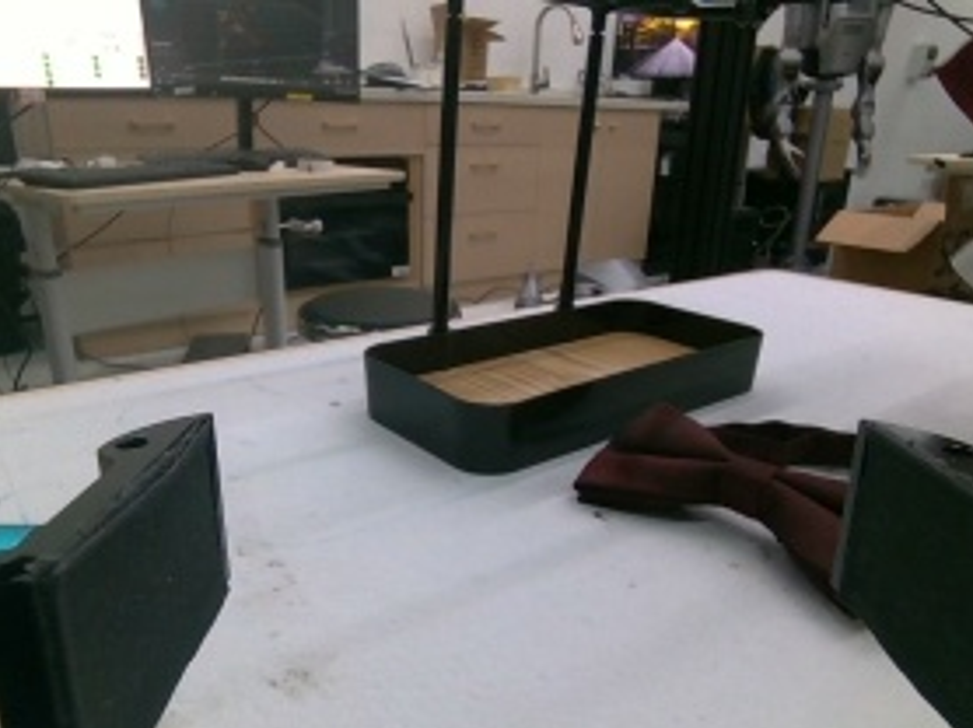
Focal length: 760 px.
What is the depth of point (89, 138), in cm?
220.7
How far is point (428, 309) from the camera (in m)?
1.45
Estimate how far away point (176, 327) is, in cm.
252.9
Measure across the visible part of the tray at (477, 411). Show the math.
Physical size ≈ 19.6 cm
Edge pixels: (374, 420), (756, 349)
Size in pixels = √((756 − 374)² + (420 − 349)²) = 389 px
